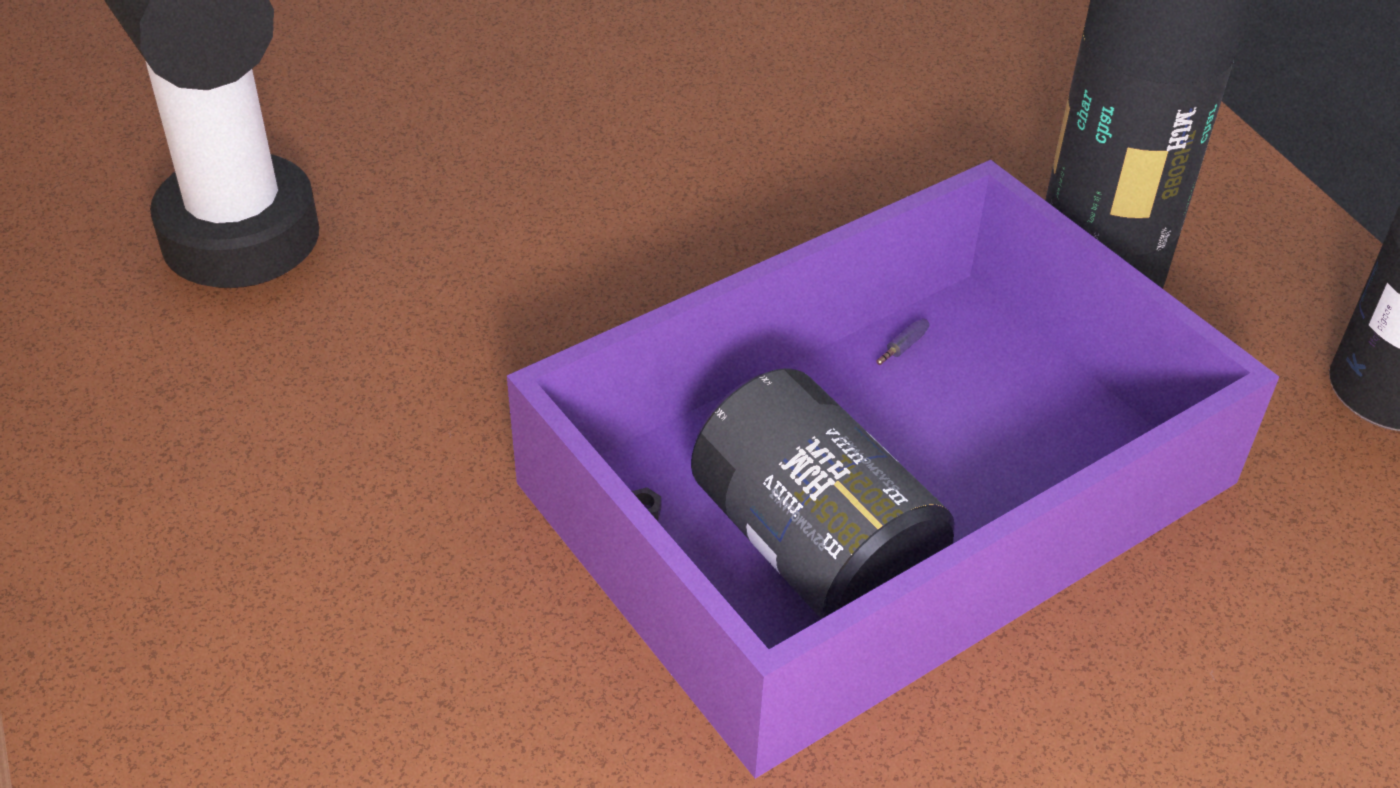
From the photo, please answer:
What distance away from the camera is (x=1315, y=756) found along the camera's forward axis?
0.678 meters

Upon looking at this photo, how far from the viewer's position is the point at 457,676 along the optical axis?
27.45 inches

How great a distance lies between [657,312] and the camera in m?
0.757

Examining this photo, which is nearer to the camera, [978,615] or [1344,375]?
[978,615]

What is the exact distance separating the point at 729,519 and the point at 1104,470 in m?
0.180

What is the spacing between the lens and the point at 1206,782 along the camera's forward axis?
26.28 inches

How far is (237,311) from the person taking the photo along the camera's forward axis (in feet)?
2.826

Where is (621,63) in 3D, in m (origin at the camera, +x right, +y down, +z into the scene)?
(-0.052, -0.219, 1.039)

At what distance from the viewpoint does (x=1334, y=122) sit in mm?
2057

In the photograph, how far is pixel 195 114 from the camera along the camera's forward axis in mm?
809

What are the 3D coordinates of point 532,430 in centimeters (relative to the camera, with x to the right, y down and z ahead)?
(-7.7, 1.7, 72.5)

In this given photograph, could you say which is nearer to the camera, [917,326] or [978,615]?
[978,615]

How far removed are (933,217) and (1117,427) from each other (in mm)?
146

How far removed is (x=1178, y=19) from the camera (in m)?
0.745

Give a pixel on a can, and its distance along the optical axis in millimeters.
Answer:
(815, 490), 683 millimeters

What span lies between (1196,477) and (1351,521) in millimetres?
88

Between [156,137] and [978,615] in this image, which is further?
[156,137]

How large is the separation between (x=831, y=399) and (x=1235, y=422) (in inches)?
7.51
